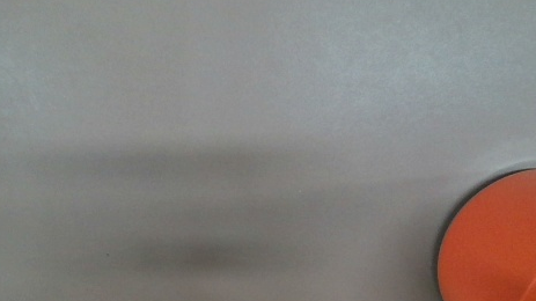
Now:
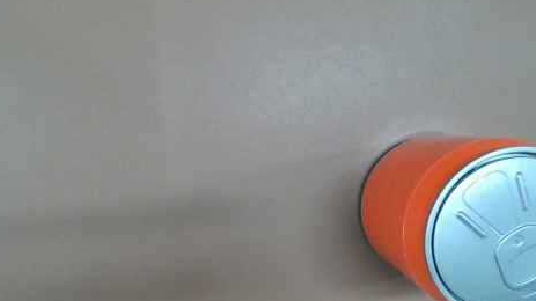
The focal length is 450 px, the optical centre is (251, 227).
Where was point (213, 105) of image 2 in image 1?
[254, 101]
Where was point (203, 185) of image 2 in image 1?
[231, 204]
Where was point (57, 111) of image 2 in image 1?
[56, 93]
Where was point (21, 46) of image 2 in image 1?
[15, 6]
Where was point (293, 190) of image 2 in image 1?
[349, 222]
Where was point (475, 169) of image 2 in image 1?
out of view
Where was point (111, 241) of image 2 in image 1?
[113, 260]
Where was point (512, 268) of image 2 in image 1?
out of view
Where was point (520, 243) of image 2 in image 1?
out of view
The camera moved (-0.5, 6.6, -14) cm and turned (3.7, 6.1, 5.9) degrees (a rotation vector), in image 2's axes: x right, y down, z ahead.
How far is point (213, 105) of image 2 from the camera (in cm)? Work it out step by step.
In image 1: (254, 101)
Lens distortion: small
Without the rotation = (254, 101) rotated by (-3.7, -6.1, -5.9) degrees = (195, 134)
Disparity in y = 134 - 105 = 29 px
Pixels from centre = 134 - 227 = -93 px
Depth = (focal length * move down - pixels from centre * move ahead) / disparity = (450 * 6.6 - (-93) * (-14)) / 29 = (2970 - 1302) / 29 = 1668 / 29 = 57.5 cm
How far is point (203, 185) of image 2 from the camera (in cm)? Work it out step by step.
In image 1: (231, 204)
Lens distortion: small
Without the rotation = (231, 204) rotated by (-3.7, -6.1, -5.9) degrees = (182, 238)
Disparity in y = 238 - 185 = 53 px
Pixels from centre = 238 - 227 = 11 px
Depth = (focal length * move down - pixels from centre * move ahead) / disparity = (450 * 6.6 - 11 * (-14)) / 53 = (2970 - (-154)) / 53 = 3124 / 53 = 58.9 cm
